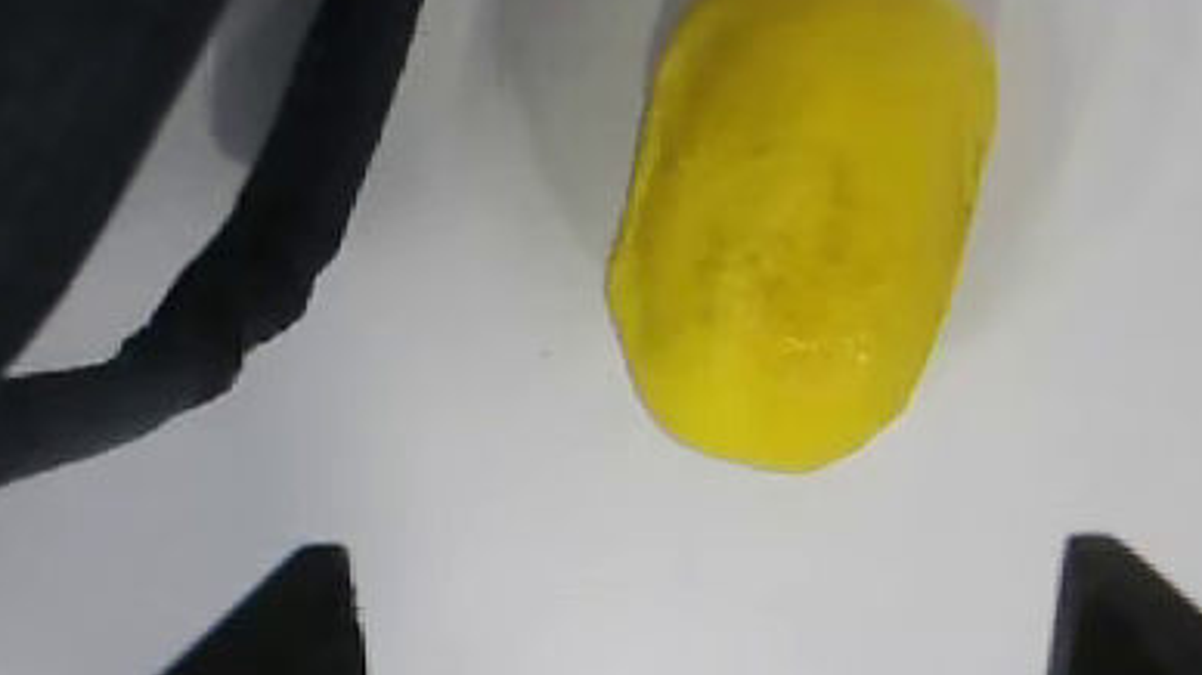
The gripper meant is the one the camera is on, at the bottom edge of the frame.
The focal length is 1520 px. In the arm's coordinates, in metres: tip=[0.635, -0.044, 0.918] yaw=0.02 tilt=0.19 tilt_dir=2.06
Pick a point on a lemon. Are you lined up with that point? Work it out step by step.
Lemon: at (807, 199)
Where the gripper would land: (738, 363)
Error right in the picture: about 0.009 m
Error up in the picture: about 0.022 m
Picture right, in the arm's axes = (cos(yaw), sin(yaw)) = (cos(0.02), sin(0.02)) = (1.000, 0.020)
Picture up, in the arm's axes = (-sin(yaw), cos(yaw)) = (-0.020, 1.000)
Move = error right * picture right + error up * picture up = 0.009 * (1.000, 0.020) + 0.022 * (-0.020, 1.000) = (0.009, 0.022) m
Goal = tip + move = (0.635, -0.044) + (0.009, 0.022) = (0.644, -0.022) m
Distance to move = sqrt(0.009^2 + 0.022^2) = 0.024 m
Lined up (within 0.02 m)? 0.024 >= 0.02, so no
